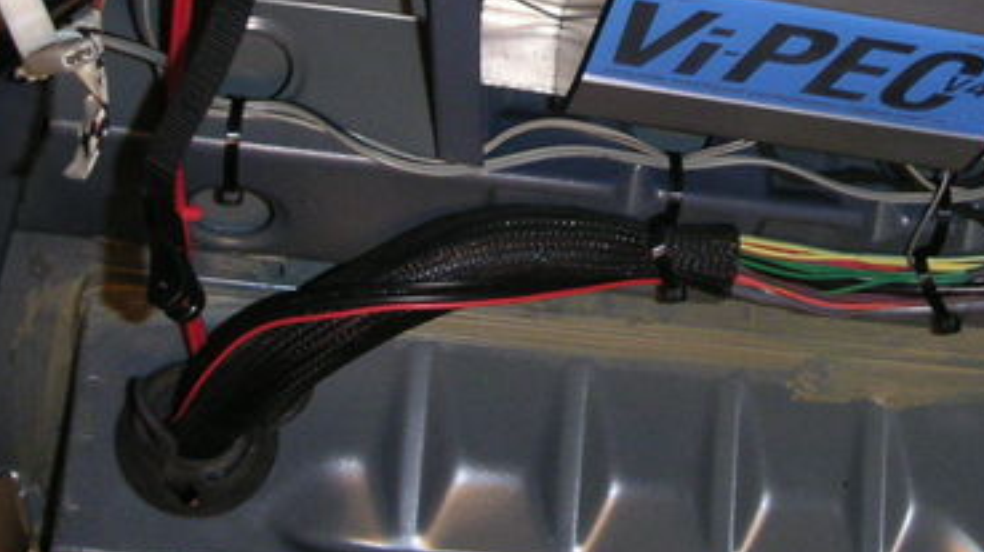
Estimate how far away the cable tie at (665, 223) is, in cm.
61.0
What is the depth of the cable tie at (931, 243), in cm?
60.0
